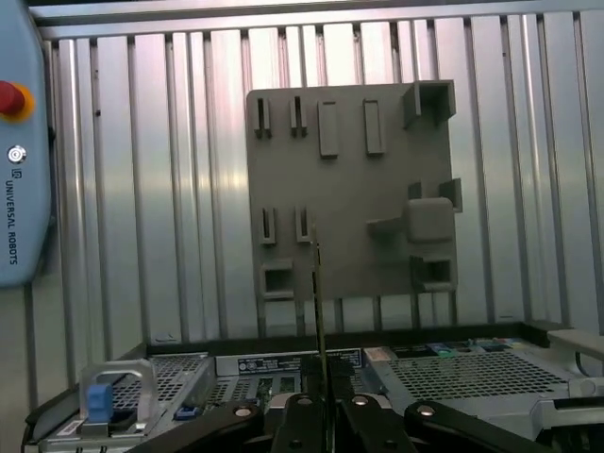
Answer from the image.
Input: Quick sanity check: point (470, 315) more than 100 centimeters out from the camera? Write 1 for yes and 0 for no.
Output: 0
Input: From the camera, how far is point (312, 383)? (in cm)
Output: 14.0 centimeters.
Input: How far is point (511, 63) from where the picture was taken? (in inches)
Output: 15.6 inches.
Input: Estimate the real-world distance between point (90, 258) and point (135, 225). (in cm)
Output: 5.8 centimeters.
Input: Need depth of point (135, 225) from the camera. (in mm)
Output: 384 millimeters.
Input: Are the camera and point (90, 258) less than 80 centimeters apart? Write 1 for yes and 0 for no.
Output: 1
